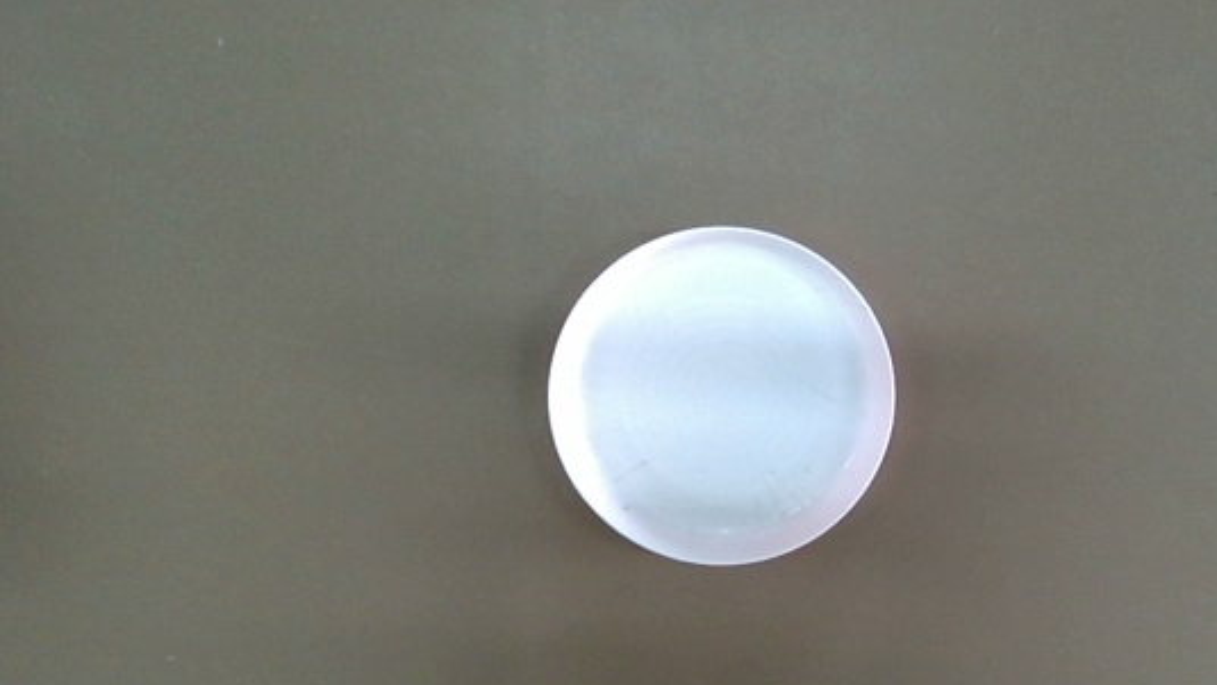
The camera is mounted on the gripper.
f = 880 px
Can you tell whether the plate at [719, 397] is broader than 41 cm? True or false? False
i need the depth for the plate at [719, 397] 19.1 in
